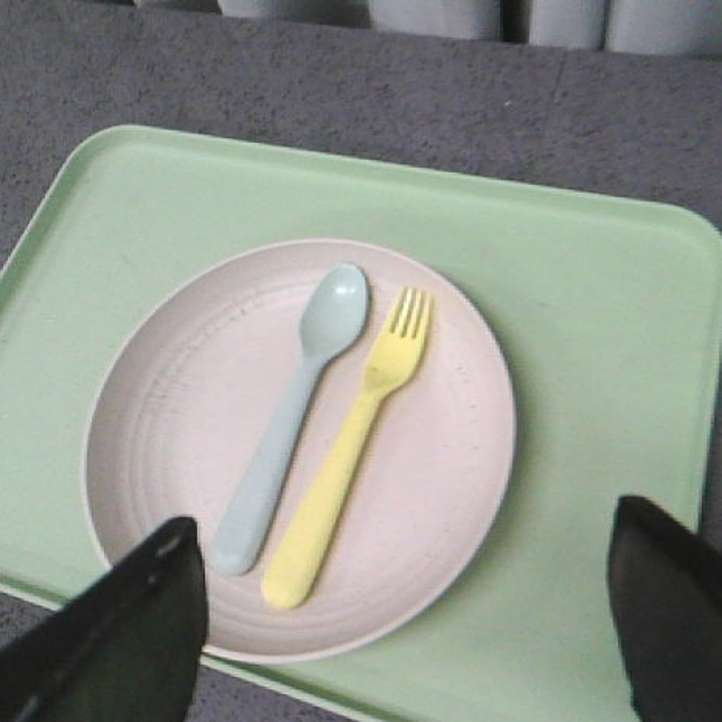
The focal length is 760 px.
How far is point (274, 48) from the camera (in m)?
0.509
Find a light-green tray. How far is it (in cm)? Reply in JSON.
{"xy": [601, 291], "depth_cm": 38.2}
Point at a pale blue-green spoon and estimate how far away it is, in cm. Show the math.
Location: (333, 319)
Endpoints: (221, 571), (356, 267)
Apparent span = sqrt((356 - 221)^2 + (571 - 267)^2) = 333 px
Real span ≈ 16.1 cm
Depth = focal length * real span / apparent span = 760 * 16.1 / 333 = 36.7 cm
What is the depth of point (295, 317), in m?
0.398
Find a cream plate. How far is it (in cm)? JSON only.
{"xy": [194, 387], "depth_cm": 39.0}
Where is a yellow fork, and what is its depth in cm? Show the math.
Location: (395, 356)
Endpoints: (276, 605), (425, 293)
Apparent span = sqrt((425 - 276)^2 + (605 - 293)^2) = 346 px
Real span ≈ 16.2 cm
Depth = focal length * real span / apparent span = 760 * 16.2 / 346 = 35.6 cm
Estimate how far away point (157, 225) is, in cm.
45.3
